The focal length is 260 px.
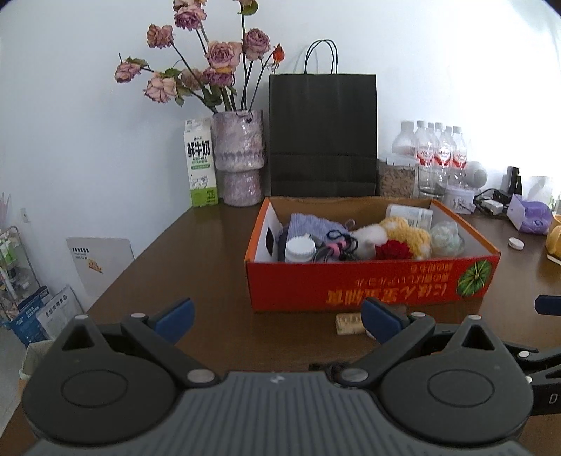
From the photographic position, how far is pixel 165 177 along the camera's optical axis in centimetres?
76.9

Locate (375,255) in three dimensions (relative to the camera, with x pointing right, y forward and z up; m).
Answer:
(0.136, 0.345, -0.028)

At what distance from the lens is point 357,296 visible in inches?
11.09

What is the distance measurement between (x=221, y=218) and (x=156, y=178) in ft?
1.133

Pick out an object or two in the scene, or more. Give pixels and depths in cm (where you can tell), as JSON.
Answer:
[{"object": "wire rack", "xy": [13, 259]}, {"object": "black paper bag", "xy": [322, 134], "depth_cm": 57.0}, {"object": "purple tissue pack", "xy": [529, 219]}, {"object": "milk carton", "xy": [201, 163], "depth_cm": 63.9}, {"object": "mauve vase", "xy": [238, 158], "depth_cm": 59.9}, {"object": "brown wooden table", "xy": [210, 253], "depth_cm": 44.8}]

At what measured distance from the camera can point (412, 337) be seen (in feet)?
0.247

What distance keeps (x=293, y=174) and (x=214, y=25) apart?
0.506 m

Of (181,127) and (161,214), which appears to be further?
(161,214)

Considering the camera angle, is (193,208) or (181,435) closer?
(181,435)

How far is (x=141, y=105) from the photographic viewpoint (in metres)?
0.673

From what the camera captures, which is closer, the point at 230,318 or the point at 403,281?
the point at 403,281

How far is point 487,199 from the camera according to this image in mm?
601

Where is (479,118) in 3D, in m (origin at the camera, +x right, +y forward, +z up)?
(0.619, 0.566, 0.360)

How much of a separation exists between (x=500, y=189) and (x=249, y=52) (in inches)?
34.40

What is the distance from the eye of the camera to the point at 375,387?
0.057 meters

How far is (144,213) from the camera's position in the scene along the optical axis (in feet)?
2.726

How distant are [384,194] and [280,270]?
17.73 inches

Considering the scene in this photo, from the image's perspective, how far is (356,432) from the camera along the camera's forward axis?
0.039 meters
